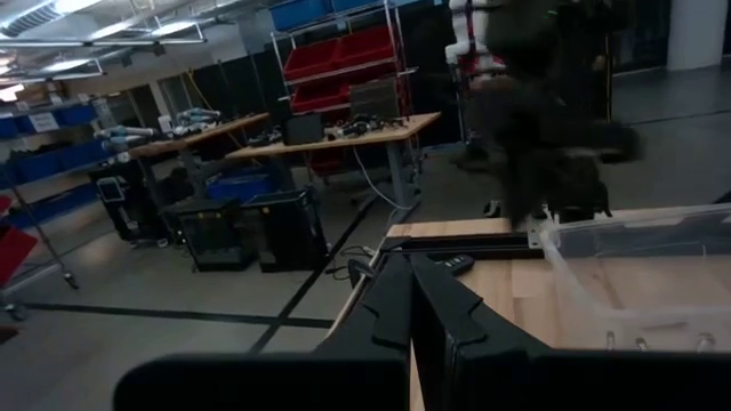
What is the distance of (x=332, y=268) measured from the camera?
257.3 centimetres

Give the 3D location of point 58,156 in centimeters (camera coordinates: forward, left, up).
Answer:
(434.1, 366.8, 61.5)

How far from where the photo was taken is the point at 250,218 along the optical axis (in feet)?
8.649

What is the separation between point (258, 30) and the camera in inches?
183.93

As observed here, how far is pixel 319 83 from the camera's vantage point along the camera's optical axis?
3.667 m

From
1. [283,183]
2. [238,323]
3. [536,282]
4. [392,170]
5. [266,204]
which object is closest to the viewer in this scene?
[536,282]

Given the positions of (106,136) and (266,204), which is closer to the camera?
(266,204)

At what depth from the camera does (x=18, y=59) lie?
446.3 cm

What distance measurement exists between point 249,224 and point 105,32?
410.8cm

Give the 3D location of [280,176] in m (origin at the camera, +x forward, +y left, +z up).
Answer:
(3.373, 0.797, 0.295)

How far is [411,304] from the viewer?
0.269ft

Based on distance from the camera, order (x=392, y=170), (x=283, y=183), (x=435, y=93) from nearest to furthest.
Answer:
(x=392, y=170) → (x=283, y=183) → (x=435, y=93)

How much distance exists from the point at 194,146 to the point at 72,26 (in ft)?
9.628

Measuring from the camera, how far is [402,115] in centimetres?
317.0

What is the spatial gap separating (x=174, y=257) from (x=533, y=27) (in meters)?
3.665

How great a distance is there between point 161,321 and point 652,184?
353.0 centimetres

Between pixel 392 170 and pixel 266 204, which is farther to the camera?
pixel 392 170

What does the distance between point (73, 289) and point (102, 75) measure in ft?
10.773

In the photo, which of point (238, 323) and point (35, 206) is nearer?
point (238, 323)

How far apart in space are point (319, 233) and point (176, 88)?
3.510m

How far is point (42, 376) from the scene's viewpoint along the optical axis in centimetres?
212.2

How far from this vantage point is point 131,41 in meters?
4.896

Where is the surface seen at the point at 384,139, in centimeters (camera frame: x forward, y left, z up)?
(253.4, -11.3, 47.2)
